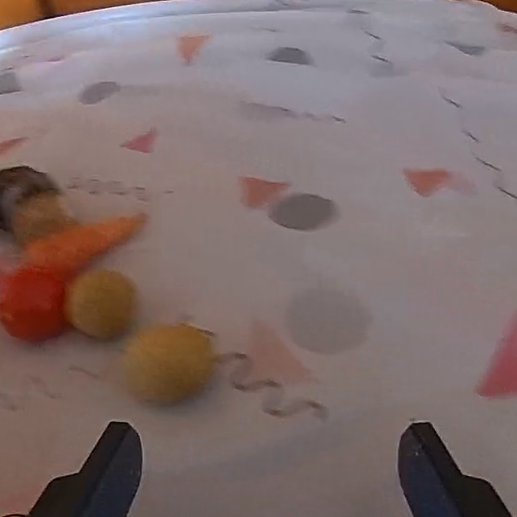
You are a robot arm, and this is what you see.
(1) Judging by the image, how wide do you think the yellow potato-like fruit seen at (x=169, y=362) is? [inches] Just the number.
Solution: 1.1
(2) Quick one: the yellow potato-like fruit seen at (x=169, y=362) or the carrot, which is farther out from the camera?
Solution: carrot
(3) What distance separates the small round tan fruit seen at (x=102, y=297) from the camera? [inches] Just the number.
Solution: 6.5
